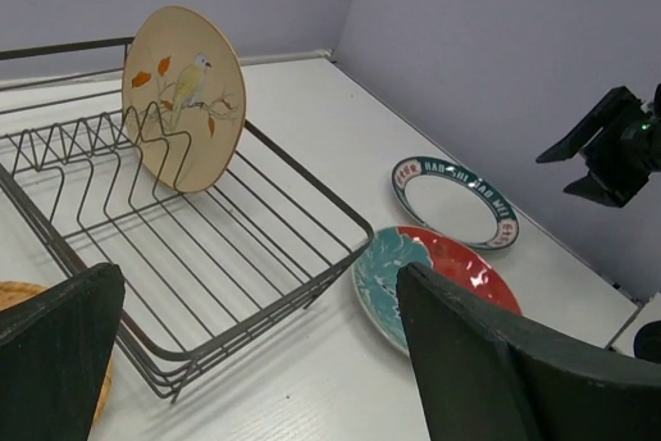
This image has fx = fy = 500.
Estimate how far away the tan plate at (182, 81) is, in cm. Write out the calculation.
True size ≈ 19.5 cm
Edges: (183, 8), (183, 191)
Size in the image = 191 - 8 = 183 px
Depth = focal length · true size / size in the image = 500 · 19.5 / 183 = 53.3 cm
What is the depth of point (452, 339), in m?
0.103
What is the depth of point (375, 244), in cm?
61.0
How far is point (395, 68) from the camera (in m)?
0.977
